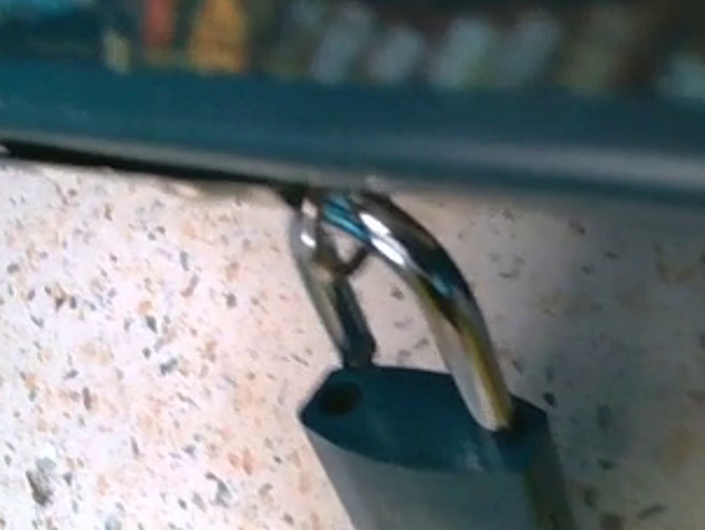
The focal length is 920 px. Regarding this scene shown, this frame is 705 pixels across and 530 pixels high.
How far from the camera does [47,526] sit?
168 mm

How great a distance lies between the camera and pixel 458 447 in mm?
80

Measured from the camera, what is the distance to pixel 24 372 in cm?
17.5

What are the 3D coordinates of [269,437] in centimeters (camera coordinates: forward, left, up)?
(13.4, 1.2, -2.5)

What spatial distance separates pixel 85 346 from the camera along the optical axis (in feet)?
0.54

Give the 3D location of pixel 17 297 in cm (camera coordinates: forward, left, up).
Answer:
(17.8, 6.2, -0.6)

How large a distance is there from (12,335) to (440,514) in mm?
119

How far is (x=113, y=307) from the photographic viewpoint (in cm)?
15.9

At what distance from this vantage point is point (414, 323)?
119 millimetres

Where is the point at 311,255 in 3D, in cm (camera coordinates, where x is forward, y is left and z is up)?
(8.3, 0.4, 0.1)

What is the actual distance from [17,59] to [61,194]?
13.6cm

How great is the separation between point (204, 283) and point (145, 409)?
2.4 cm

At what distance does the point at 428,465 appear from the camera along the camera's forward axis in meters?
0.08

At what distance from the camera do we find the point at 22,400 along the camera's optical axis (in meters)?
0.17

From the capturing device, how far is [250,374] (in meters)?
0.14
